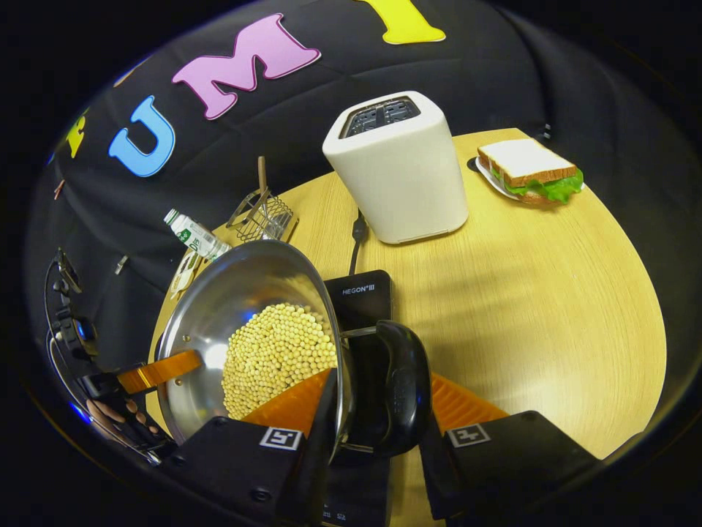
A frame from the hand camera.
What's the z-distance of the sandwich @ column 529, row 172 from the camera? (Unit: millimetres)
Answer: 196 millimetres
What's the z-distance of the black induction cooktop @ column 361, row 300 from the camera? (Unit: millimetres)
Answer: 218 millimetres
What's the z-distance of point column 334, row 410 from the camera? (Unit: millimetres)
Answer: 89 millimetres
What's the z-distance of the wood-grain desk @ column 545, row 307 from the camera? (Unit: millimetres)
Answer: 164 millimetres
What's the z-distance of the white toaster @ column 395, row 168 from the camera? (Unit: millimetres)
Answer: 201 millimetres
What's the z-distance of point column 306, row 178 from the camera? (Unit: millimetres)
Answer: 723 millimetres
